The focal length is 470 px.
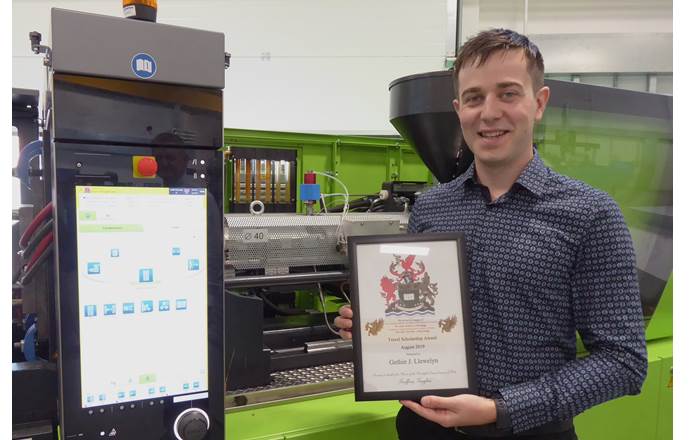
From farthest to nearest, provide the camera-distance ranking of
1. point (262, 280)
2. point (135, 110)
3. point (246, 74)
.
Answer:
point (246, 74) > point (262, 280) > point (135, 110)

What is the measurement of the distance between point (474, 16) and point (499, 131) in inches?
136

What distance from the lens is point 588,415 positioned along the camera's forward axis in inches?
61.5

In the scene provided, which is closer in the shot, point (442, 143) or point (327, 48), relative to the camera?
point (442, 143)

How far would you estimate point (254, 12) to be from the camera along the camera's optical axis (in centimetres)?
428

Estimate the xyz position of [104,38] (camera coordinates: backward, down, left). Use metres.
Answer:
(-0.83, -0.32, 0.43)

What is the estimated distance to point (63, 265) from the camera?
2.78 ft

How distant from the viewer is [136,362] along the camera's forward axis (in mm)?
907

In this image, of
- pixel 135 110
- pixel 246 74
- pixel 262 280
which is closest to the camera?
pixel 135 110

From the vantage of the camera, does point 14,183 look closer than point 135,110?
No

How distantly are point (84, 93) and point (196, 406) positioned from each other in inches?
25.4

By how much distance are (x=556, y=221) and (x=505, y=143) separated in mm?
189

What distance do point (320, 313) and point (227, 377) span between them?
56 centimetres

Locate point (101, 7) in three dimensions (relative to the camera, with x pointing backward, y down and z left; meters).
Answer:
(-4.05, -1.83, 2.14)

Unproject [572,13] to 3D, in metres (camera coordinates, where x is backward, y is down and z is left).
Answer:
(-4.53, -1.99, -2.14)

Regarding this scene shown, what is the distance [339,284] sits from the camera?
1.72 meters

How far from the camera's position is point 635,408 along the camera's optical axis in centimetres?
165

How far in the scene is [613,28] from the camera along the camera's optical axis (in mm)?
4520

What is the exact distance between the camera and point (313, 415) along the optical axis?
124cm

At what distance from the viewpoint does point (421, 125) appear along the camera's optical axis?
5.25 feet

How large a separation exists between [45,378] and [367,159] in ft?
7.51

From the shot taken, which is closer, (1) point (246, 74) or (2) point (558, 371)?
(2) point (558, 371)

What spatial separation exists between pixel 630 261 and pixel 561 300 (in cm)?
15
